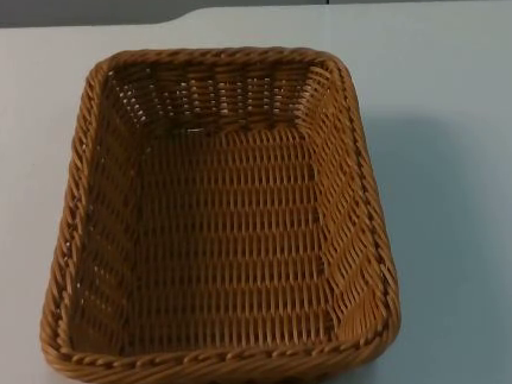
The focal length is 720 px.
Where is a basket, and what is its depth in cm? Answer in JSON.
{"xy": [222, 262], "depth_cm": 50.2}
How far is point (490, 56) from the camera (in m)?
0.683
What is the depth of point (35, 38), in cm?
69.3
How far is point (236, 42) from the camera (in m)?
0.694
